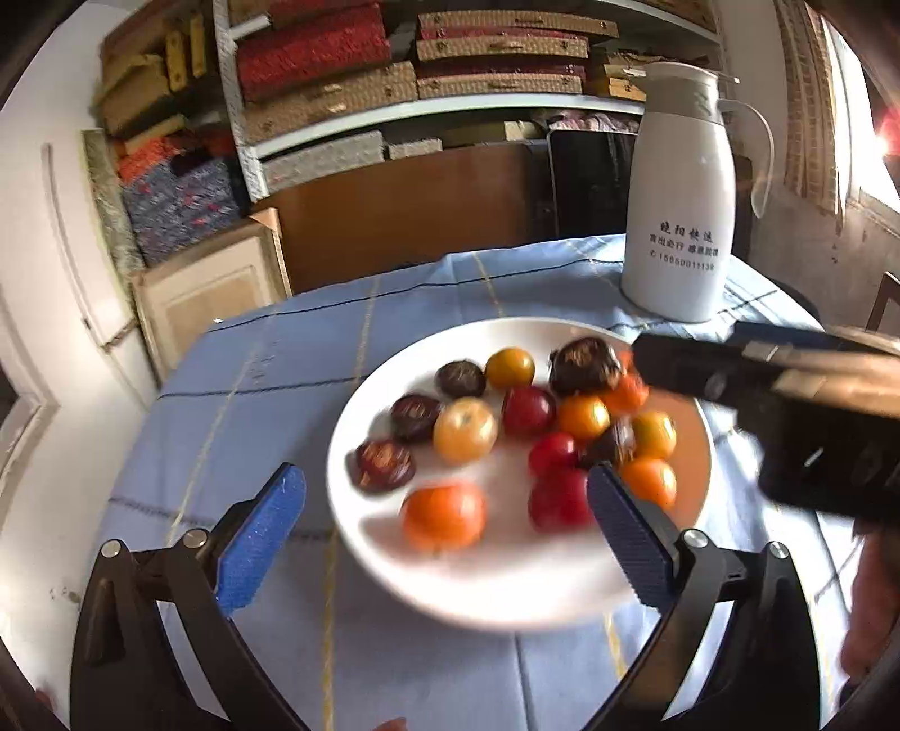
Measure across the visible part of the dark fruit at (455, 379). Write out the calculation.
True size ≈ 3.9 cm
Opposite edges: (435, 381), (485, 377)
Size in the image = √((485 - 435)² + (381 - 377)²) = 50 px
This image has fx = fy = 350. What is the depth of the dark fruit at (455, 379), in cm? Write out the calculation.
Depth = focal length · true size / size in the image = 350 · 3.9 / 50 = 27.3 cm
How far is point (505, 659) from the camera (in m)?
0.132
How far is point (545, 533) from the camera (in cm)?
18.0
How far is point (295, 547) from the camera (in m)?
0.197
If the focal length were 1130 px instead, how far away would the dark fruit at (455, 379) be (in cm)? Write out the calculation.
Depth = focal length · true size / size in the image = 1130 · 3.9 / 50 = 88.1 cm
